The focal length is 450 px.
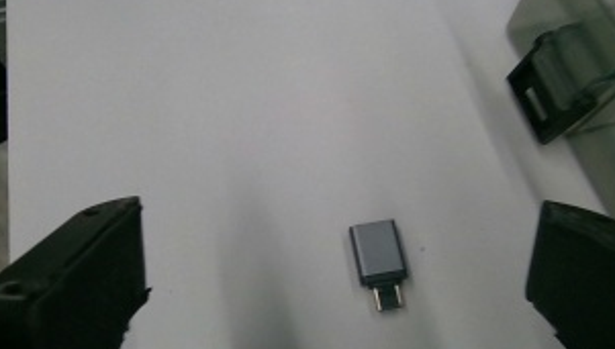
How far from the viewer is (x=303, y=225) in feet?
0.477

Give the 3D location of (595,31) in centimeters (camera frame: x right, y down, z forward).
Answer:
(7.9, -3.9, 12.5)

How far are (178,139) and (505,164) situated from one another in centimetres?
11.4

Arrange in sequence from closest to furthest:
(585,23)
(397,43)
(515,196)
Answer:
(585,23), (515,196), (397,43)

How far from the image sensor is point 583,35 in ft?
0.418

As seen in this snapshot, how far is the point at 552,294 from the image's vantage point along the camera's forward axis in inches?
3.37

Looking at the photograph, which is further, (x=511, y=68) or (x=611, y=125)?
(x=511, y=68)

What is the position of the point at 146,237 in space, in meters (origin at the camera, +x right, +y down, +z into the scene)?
(-0.054, 0.021, 0.145)

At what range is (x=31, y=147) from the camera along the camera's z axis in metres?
0.160

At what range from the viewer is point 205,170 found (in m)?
0.154

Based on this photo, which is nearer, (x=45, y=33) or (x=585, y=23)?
(x=585, y=23)

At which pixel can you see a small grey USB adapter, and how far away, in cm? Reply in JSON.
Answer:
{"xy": [381, 252], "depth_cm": 13.4}

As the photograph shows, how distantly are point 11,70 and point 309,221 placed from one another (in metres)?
0.135

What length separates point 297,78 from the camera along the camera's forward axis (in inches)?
6.60

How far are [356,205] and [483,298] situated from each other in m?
0.048

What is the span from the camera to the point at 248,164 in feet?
0.508

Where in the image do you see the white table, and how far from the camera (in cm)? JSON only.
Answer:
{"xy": [217, 92], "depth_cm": 16.6}

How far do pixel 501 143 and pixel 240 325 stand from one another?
0.106 metres

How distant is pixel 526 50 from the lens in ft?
0.528
